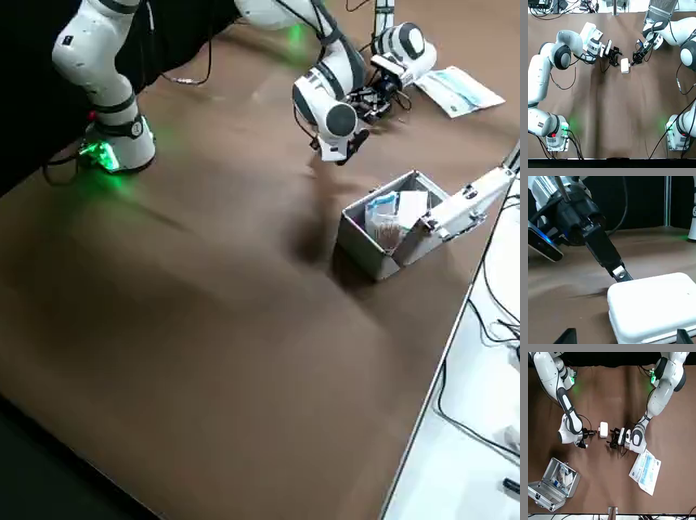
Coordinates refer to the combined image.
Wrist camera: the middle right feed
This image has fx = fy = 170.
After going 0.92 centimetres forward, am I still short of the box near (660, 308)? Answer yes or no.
yes

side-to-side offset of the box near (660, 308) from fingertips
Maybe 33 millimetres to the right.

